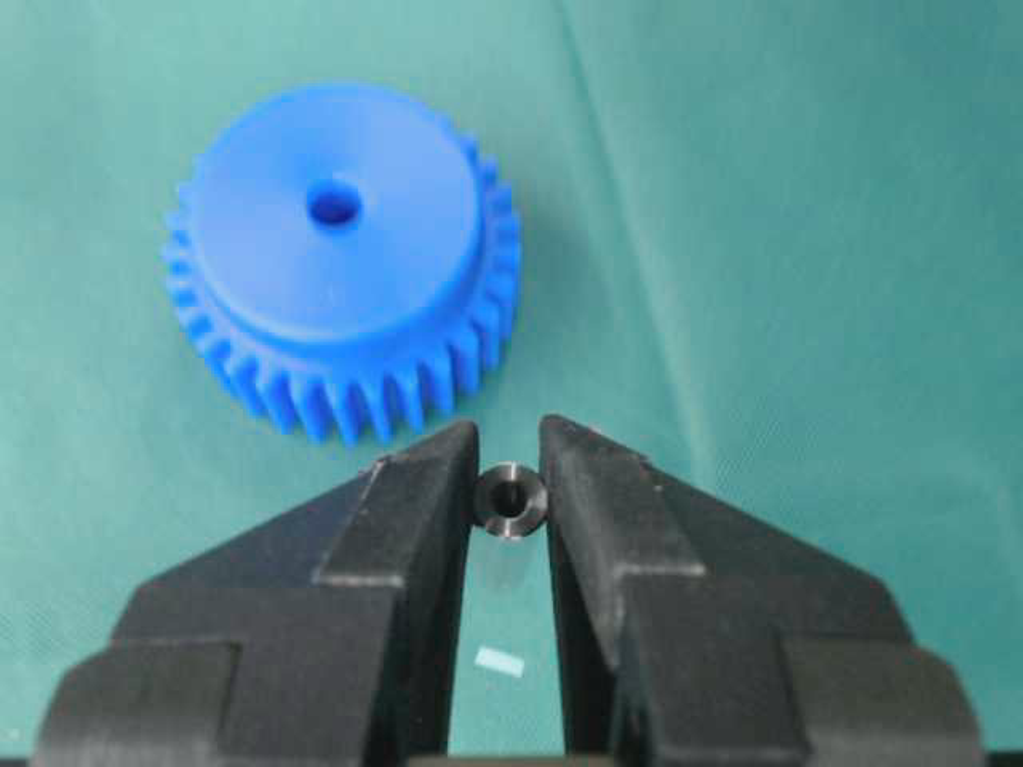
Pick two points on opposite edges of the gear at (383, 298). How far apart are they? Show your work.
Real span ~ 8.5 cm
Edge pixels: (221, 136), (475, 390)
Span in the image = sqrt((475 - 221)**2 + (390 - 136)**2) = 359 px
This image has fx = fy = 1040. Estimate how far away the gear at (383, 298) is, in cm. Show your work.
Distance = focal length * real span / span in the image = 1040 * 8.5 / 359 = 24.6 cm
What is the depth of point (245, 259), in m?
0.23
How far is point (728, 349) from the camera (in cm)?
27.4
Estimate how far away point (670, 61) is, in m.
0.30
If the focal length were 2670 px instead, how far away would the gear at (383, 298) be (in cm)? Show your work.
Distance = focal length * real span / span in the image = 2670 * 8.5 / 359 = 63.2 cm
